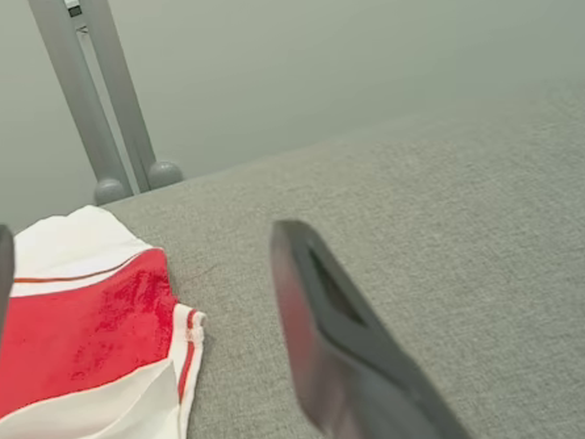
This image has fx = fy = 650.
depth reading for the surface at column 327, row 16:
72 cm
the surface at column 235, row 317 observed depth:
31 cm
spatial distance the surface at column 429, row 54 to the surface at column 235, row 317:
52 cm
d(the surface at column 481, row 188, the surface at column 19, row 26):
50 cm
